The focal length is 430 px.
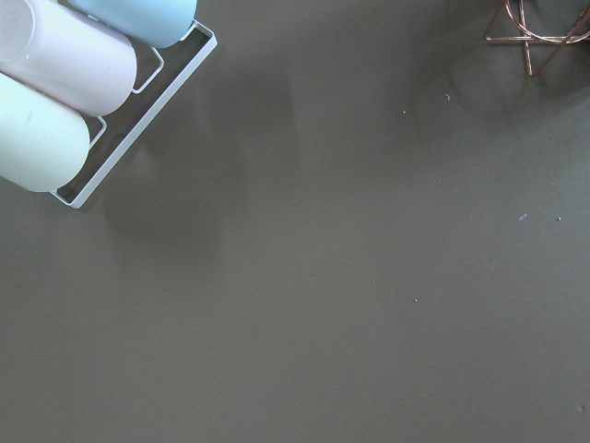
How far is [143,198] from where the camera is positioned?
1.390 ft

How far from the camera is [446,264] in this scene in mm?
393

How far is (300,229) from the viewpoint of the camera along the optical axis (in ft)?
1.338

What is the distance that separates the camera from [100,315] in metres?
0.402

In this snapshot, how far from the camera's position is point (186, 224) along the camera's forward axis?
1.364 ft

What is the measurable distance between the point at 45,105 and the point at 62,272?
170 millimetres

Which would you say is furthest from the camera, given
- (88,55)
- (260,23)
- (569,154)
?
(260,23)

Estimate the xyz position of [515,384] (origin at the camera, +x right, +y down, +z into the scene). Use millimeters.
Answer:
(190, 138, 368)

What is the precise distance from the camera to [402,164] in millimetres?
415

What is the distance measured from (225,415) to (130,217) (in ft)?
0.677

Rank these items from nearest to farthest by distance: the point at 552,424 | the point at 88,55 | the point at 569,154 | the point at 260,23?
the point at 88,55
the point at 552,424
the point at 569,154
the point at 260,23

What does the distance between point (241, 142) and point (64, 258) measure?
206 mm

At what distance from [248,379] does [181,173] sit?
208mm

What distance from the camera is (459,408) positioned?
367 millimetres

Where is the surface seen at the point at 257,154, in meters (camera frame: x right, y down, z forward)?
(-0.038, -0.069, 0.426)

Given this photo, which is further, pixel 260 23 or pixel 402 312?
pixel 260 23

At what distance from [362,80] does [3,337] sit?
428 millimetres

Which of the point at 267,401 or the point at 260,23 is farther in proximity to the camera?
the point at 260,23

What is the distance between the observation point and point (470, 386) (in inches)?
14.57

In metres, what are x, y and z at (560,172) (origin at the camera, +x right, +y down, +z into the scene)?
(0.251, -0.049, 0.405)

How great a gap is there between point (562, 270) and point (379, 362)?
185 millimetres

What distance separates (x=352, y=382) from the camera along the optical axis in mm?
377

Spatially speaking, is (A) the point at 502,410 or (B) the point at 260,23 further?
(B) the point at 260,23
